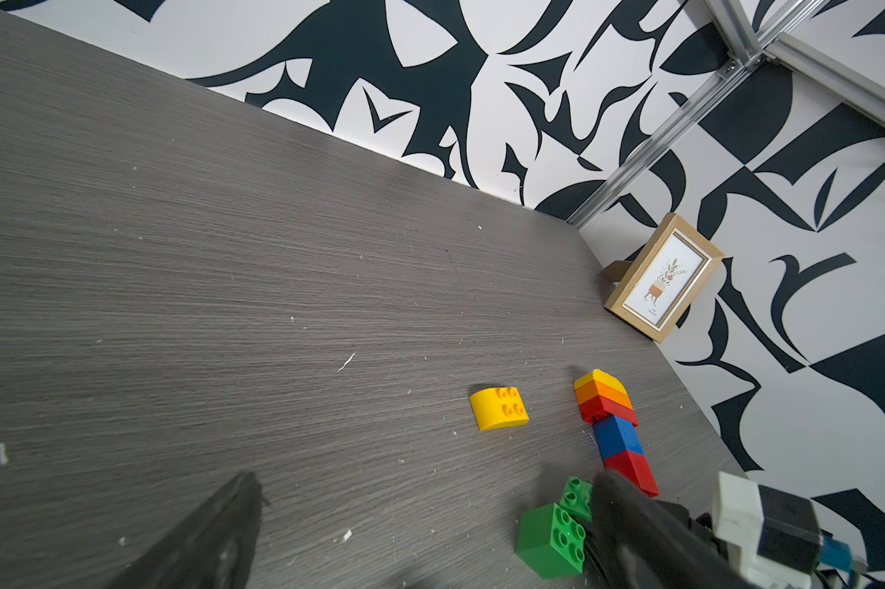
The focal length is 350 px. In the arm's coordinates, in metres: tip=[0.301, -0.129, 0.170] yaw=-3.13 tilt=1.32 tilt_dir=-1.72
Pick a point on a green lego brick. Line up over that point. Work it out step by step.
Green lego brick: at (550, 534)
Where the gripper would land: (273, 587)
Gap right in the picture ≈ 0.181 m
Gap up in the picture ≈ 0.038 m
Picture right, in the arm's axes = (cos(yaw), sin(yaw)) = (cos(-3.13), sin(-3.13)) = (-1.000, -0.012)
Picture up, in the arm's axes = (-sin(yaw), cos(yaw)) = (0.012, -1.000)
Move = gap right × picture right + gap up × picture up = 0.181 × (-1.000, -0.012) + 0.038 × (0.012, -1.000) = (-0.181, -0.040) m
Target = tip + move = (0.301, -0.129) + (-0.181, -0.040) = (0.120, -0.169) m
Distance to move = √((-0.181)² + (-0.040)²) = 0.185 m
Lined up to begin with (within 0.02 m)? 0.185 ≥ 0.02, so no
